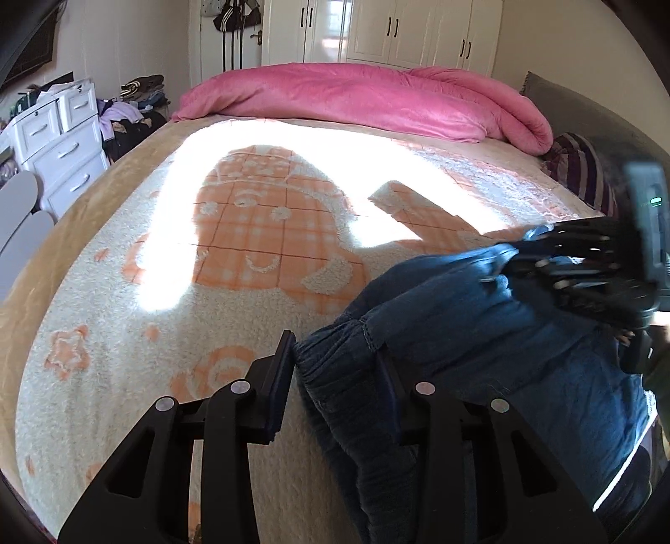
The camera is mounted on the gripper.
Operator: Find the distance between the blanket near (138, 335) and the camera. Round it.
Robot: The blanket near (138, 335) sits about 0.16 m away.
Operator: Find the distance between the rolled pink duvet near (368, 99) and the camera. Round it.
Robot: The rolled pink duvet near (368, 99) sits about 0.58 m away.
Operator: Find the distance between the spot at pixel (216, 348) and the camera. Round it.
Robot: The spot at pixel (216, 348) sits about 0.17 m away.
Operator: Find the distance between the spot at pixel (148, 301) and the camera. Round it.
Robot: The spot at pixel (148, 301) sits about 0.18 m away.
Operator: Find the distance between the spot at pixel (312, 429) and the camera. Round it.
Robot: The spot at pixel (312, 429) sits about 0.14 m away.
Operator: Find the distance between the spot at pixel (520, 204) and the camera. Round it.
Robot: The spot at pixel (520, 204) sits about 0.41 m away.
